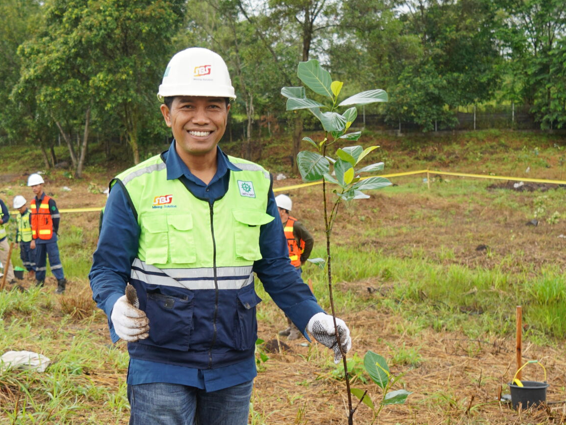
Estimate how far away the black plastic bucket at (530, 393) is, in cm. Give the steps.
Endpoints: (510, 394), (546, 394)
Real span ≈ 22.7 cm
Span in the image = 546 − 510 = 36 px
Focal length ≈ 730 px
Depth = focal length × real span ÷ span in the image = 730 × 22.7 ÷ 36 = 460.3 cm
